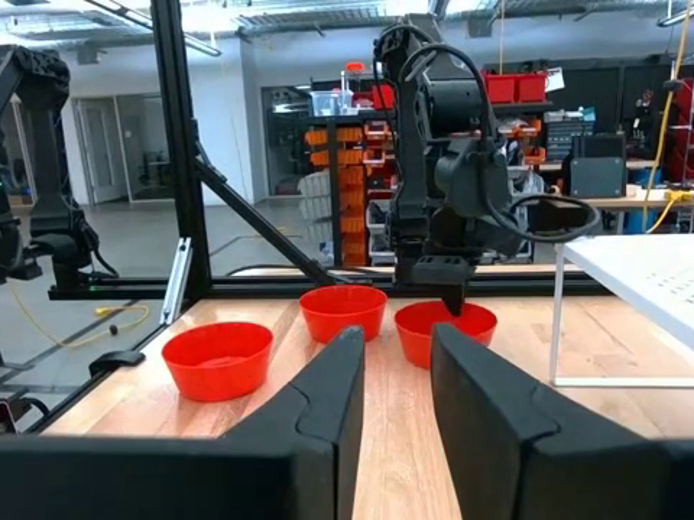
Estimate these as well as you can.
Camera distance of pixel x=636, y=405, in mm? 437 mm
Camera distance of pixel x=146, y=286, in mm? 799 mm
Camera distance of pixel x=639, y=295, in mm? 291 mm
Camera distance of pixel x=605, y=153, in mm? 2126 mm
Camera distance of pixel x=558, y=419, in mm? 62 mm
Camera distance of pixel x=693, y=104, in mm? 2620 mm
